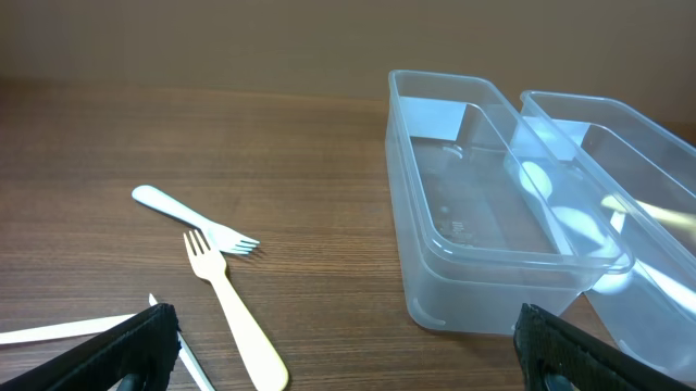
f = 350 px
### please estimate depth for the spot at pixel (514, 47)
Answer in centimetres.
About 56.2 centimetres from the camera.

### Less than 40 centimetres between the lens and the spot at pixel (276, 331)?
yep

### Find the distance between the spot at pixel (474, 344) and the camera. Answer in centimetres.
Depth: 26.6 centimetres.

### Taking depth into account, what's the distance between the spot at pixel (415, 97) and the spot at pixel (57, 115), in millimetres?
Just about 485 millimetres.

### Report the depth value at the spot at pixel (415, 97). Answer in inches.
It's 18.0 inches away.

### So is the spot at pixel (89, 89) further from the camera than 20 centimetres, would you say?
yep

